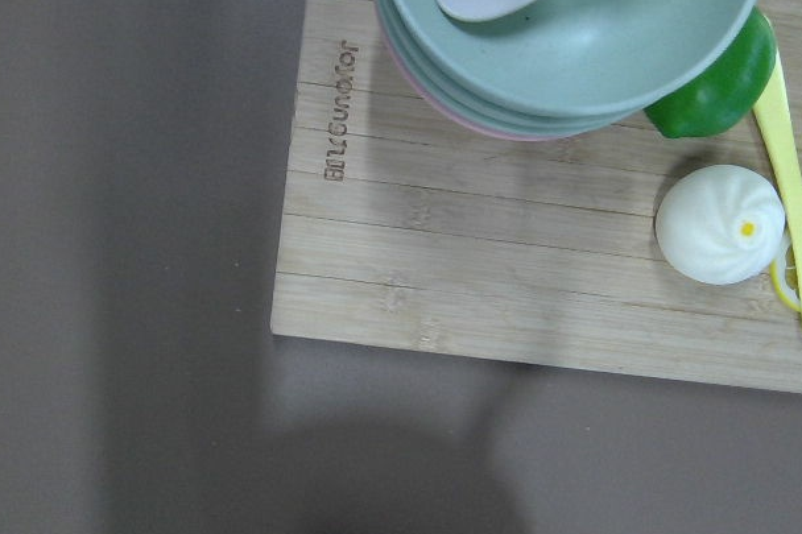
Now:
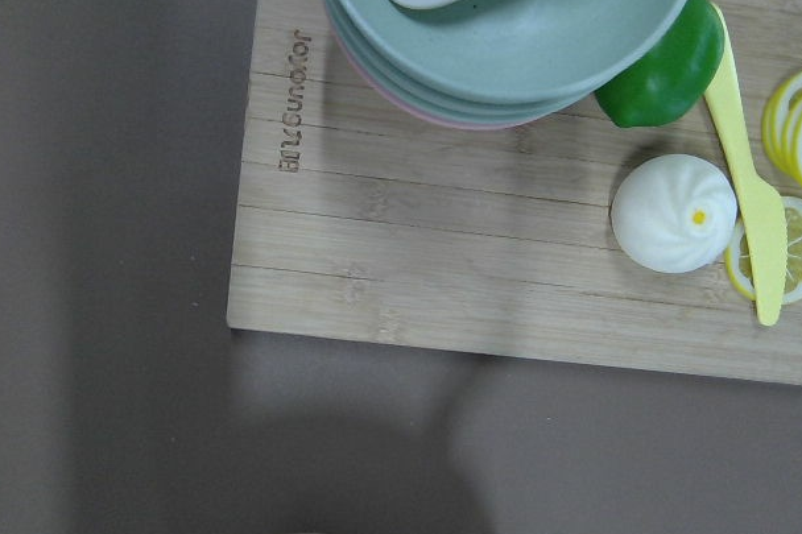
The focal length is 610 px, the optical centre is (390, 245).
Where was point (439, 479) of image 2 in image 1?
[478, 487]
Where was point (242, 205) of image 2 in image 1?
[287, 213]
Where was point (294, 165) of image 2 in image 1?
[339, 174]
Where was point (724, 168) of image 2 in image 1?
[771, 178]
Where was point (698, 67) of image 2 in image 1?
[750, 79]
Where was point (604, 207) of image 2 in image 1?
[649, 217]
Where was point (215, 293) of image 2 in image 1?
[258, 299]
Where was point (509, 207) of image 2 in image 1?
[553, 217]
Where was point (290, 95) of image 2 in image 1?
[336, 105]
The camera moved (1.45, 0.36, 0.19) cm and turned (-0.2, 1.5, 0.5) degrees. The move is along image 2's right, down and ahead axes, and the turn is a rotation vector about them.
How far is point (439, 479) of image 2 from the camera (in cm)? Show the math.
In image 1: (478, 487)
Lens distortion: small
Without the rotation = (478, 487) rotated by (0.2, -1.5, -0.5) degrees = (464, 483)
Shift in x = 464 − 439 = 25 px
Pixels from centre = 464 − 390 = 74 px
Depth = (focal length × move right − pixels from centre × move ahead) ÷ shift = (610 × 1.45 − 74 × 0.19) ÷ 25 = (884.5 − 14.06) ÷ 25 = 870.44 ÷ 25 = 34.8 cm
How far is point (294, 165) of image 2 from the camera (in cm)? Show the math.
In image 1: (339, 174)
Lens distortion: small
Without the rotation = (339, 174) rotated by (0.2, -1.5, -0.5) degrees = (322, 172)
Shift in x = 322 − 294 = 28 px
Pixels from centre = 322 − 390 = -68 px
Depth = (focal length × move right − pixels from centre × move ahead) ÷ shift = (610 × 1.45 − (-68) × 0.19) ÷ 28 = (884.5 − (-12.92)) ÷ 28 = 897.42 ÷ 28 = 32.1 cm
